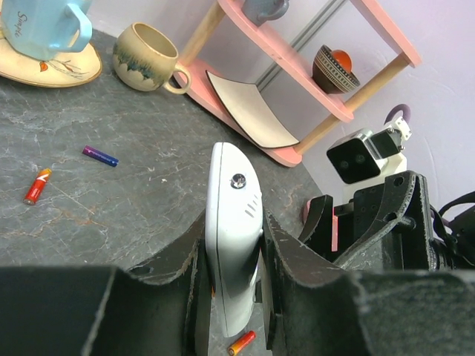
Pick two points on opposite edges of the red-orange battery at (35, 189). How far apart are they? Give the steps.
Physical size ≈ 4.4 cm
Opposite edges: (27, 204), (48, 168)
Size in the image = √((48 - 27)² + (204 - 168)²) = 42 px
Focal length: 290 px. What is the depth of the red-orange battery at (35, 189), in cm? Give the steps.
Distance = focal length × physical size / size in the image = 290 × 4.4 / 42 = 30.4 cm
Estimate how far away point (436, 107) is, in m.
0.67
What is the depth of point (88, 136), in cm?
38.5
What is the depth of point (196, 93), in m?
0.60
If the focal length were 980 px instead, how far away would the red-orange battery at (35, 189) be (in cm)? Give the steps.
Distance = focal length × physical size / size in the image = 980 × 4.4 / 42 = 102.7 cm
